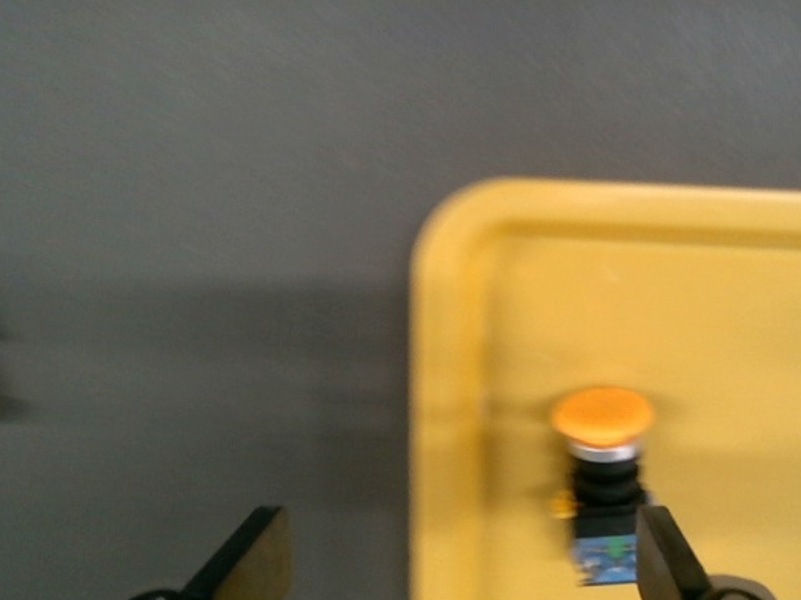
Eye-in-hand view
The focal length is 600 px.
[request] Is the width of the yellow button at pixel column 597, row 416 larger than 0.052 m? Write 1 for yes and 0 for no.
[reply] 0
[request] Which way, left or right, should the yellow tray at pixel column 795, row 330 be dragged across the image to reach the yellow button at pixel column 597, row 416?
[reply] Left.
